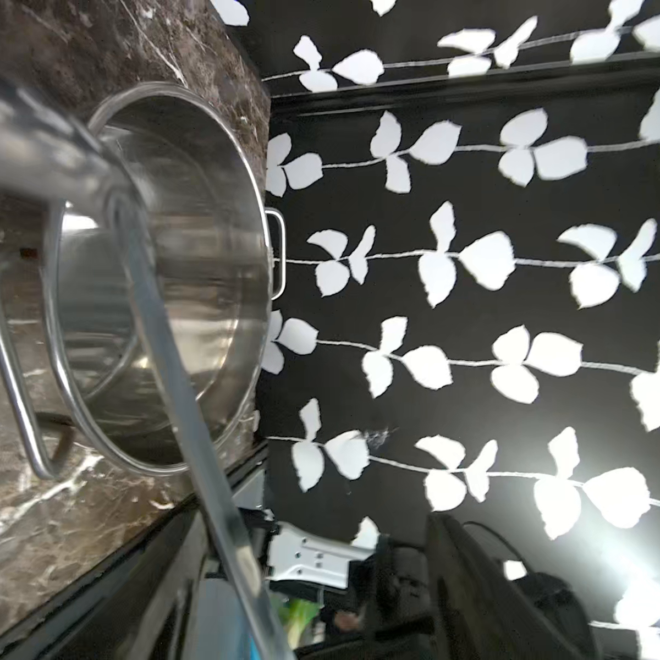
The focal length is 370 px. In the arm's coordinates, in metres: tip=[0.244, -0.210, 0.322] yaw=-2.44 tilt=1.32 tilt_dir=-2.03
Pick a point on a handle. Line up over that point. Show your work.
Handle: pixel (45, 463)
Where the gripper would land: left of the image
Offset right in the image ≈ 0.037 m
Offset up in the image ≈ -0.015 m
Image right, in the arm's axes = (cos(yaw), sin(yaw)) = (cos(-2.44), sin(-2.44)) = (-0.764, -0.645)
Image up, in the arm's axes = (-sin(yaw), cos(yaw)) = (0.645, -0.764)
Move = offset right × image right + offset up × image up = 0.037 × (-0.764, -0.645) + (-0.015) × (0.645, -0.764) = (-0.038, -0.012) m
Goal = tip + move = (0.244, -0.210) + (-0.038, -0.012) = (0.206, -0.222) m
Distance to move = √((-0.038)² + (-0.012)²) = 0.040 m
Lined up to begin with (within 0.02 m)? 0.040 ≥ 0.02, so no
